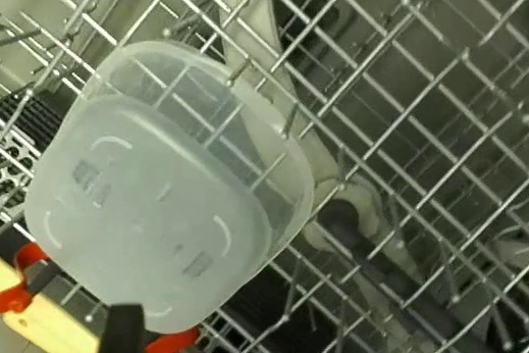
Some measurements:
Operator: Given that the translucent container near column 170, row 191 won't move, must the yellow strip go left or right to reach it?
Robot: Right
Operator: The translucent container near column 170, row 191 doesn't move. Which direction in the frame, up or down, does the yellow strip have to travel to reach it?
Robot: Up
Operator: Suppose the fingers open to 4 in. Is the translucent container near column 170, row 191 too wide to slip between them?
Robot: Yes
